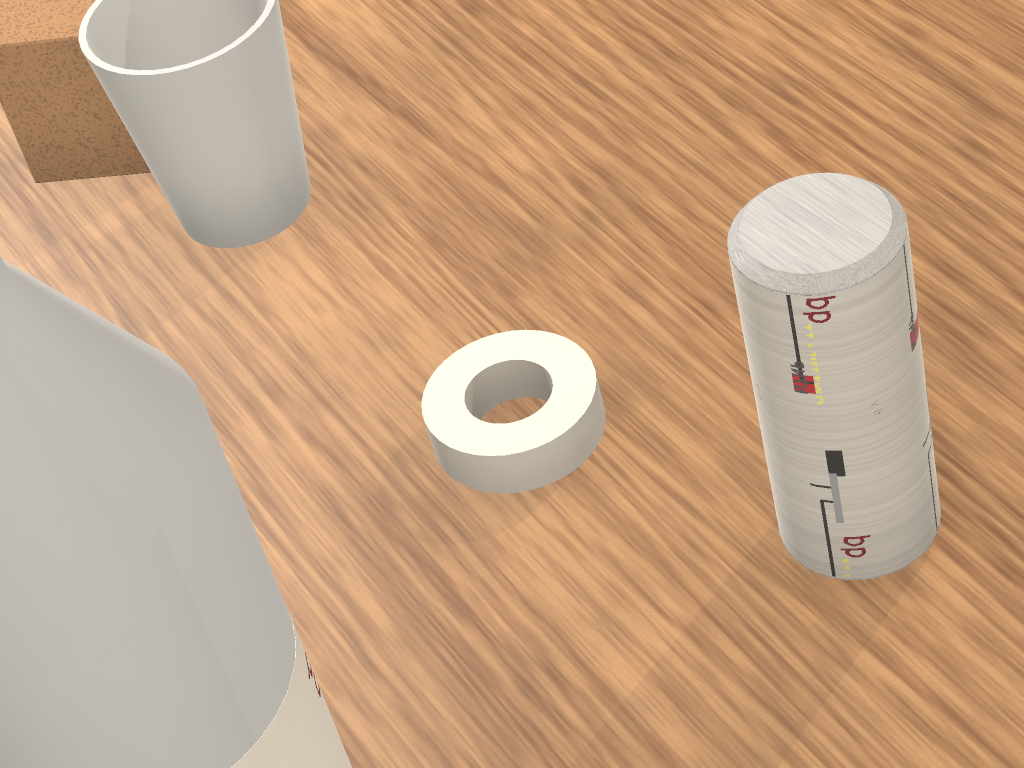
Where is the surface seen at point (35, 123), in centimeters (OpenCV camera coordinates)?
(-19.9, -10.9, 100.3)

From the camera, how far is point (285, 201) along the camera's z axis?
96.2 centimetres

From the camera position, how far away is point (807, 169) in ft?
3.056

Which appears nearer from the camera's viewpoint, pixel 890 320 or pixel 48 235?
pixel 890 320

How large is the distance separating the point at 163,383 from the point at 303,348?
1.233 ft

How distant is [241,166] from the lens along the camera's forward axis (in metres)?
0.936

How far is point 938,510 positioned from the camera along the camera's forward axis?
77.8 centimetres

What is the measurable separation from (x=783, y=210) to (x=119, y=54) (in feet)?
1.133

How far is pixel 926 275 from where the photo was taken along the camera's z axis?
87.5cm

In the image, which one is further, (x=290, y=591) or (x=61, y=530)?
(x=290, y=591)

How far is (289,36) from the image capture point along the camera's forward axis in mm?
1069

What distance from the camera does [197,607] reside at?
54.3 cm

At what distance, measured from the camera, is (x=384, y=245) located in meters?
0.950

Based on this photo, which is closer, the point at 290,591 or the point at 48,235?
the point at 290,591

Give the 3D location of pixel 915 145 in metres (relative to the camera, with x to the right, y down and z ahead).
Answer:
(0.156, -0.092, 0.929)

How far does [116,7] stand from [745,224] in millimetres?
342

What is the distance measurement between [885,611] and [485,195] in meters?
0.276
